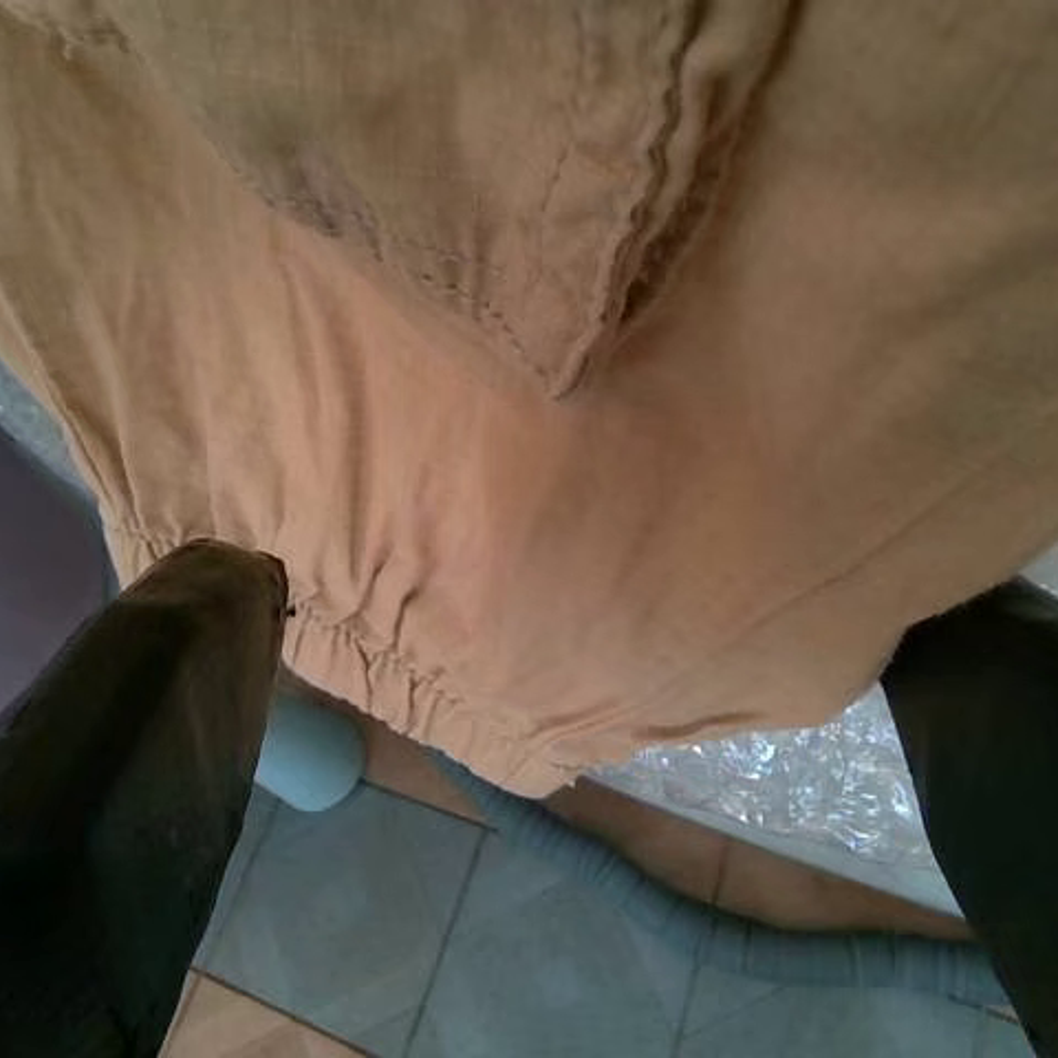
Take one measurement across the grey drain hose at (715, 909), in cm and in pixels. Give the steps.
True size ≈ 35.8 cm
Opposite edges: (498, 832), (982, 1005)
Apparent size = sqrt((982 - 498)^2 + (1005 - 832)^2) = 514 px
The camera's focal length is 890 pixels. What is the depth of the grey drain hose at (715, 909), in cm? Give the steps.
Depth = focal length * true size / apparent size = 890 * 35.8 / 514 = 62.0 cm
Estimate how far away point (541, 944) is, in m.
0.688
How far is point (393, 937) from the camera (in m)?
0.720
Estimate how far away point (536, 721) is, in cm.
15.9
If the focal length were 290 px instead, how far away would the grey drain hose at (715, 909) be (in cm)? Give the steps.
Depth = focal length * true size / apparent size = 290 * 35.8 / 514 = 20.2 cm
